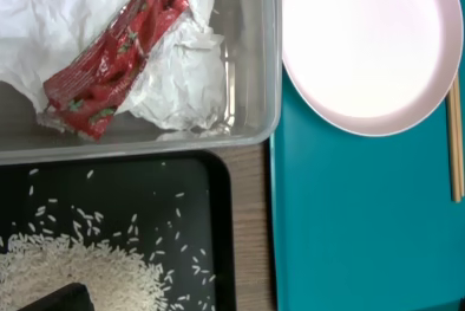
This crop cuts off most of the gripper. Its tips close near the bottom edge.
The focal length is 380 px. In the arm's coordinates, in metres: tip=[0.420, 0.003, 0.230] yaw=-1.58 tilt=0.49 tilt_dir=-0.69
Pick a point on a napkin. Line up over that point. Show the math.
Napkin: at (18, 14)
Going straight down, the gripper lands at: (185, 187)
Error right in the image ≈ -0.111 m
Error up in the image ≈ 0.123 m
Image right, in the arm's axes = (cos(yaw), sin(yaw)) = (cos(-1.58), sin(-1.58)) = (-0.009, -1.000)
Image up, in the arm's axes = (-sin(yaw), cos(yaw)) = (1.000, -0.009)
Move = error right · image right + error up · image up = -0.111 · (-0.009, -1.000) + 0.123 · (1.000, -0.009) = (0.124, 0.110) m
Goal = tip + move = (0.420, 0.003) + (0.124, 0.110) = (0.544, 0.113) m
Distance to move = √(0.124² + 0.110²) = 0.166 m
Lined up before the move (within 0.02 m)? 0.166 ≥ 0.02, so no
